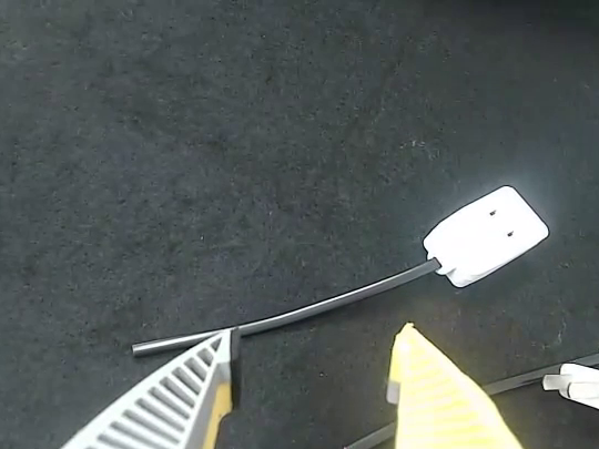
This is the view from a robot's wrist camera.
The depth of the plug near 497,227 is 9 inches.
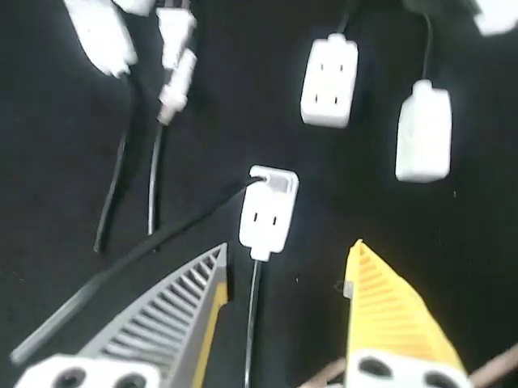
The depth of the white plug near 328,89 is 8 inches.
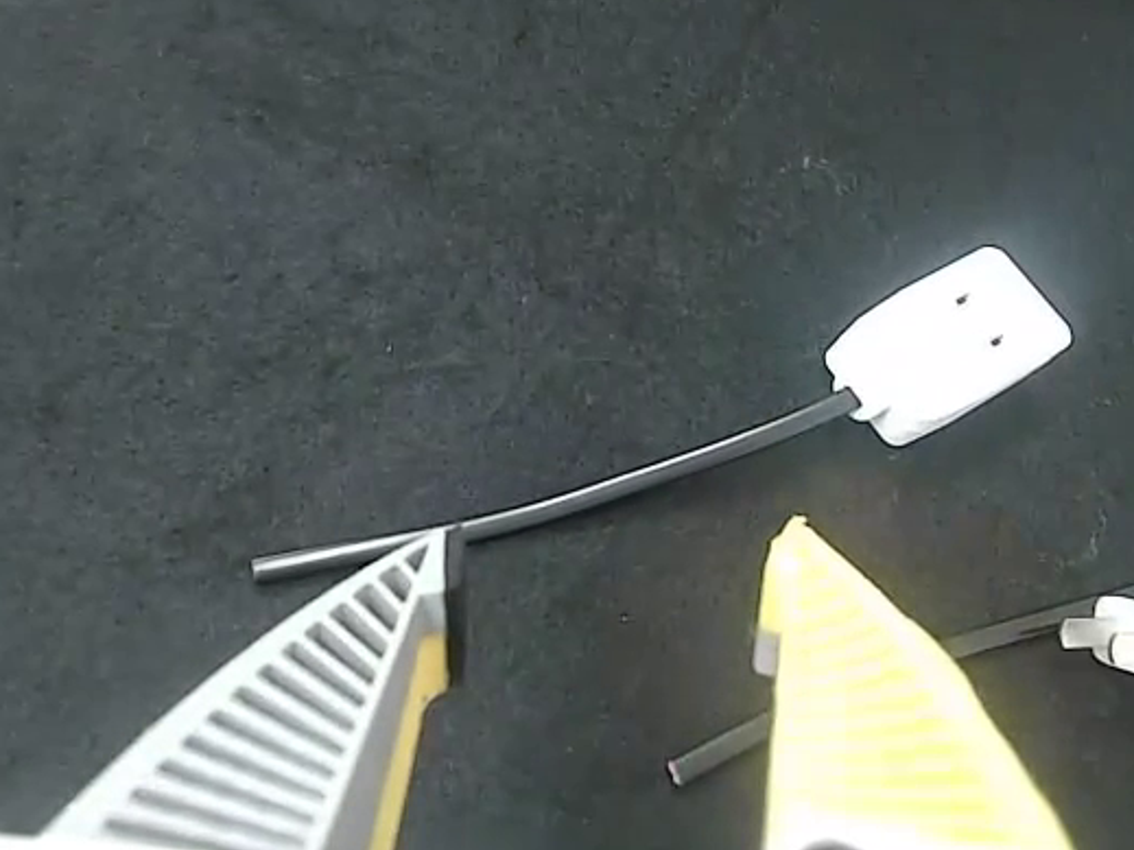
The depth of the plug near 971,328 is 9 inches.
